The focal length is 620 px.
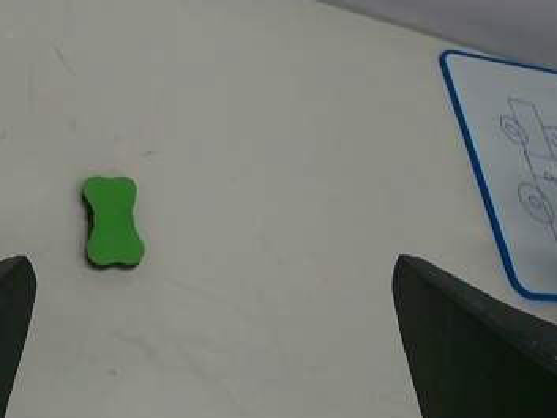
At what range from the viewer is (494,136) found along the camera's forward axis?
0.67 m

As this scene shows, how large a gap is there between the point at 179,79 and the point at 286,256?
18.9 cm

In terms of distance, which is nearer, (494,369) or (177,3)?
(494,369)

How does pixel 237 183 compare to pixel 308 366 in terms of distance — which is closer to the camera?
pixel 308 366

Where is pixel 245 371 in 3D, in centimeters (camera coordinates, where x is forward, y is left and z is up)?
(43.4, 2.4, -11.3)

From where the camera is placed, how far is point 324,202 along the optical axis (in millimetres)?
536

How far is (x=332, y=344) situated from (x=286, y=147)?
0.18 meters

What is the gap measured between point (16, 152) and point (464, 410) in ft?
1.38

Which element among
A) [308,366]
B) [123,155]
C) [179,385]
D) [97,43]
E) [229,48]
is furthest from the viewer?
[229,48]

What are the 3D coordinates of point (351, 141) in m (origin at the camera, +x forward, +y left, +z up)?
(0.586, -0.067, 0.063)

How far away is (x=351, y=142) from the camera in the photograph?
58.4 cm

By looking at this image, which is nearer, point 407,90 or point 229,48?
point 229,48

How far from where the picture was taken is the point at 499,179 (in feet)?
2.08

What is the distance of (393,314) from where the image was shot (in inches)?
19.78

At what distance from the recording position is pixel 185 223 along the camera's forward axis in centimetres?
47.7

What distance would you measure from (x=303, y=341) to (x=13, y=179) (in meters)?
0.25

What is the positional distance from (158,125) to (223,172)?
0.07 meters

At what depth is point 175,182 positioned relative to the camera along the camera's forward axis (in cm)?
49.2

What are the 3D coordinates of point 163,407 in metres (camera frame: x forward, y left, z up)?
(0.401, 0.075, -0.130)

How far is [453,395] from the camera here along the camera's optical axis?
0.12 meters

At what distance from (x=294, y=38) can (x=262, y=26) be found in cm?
3.5

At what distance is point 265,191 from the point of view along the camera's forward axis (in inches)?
20.45

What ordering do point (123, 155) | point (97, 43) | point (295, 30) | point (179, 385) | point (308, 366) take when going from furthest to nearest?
point (295, 30), point (97, 43), point (123, 155), point (308, 366), point (179, 385)
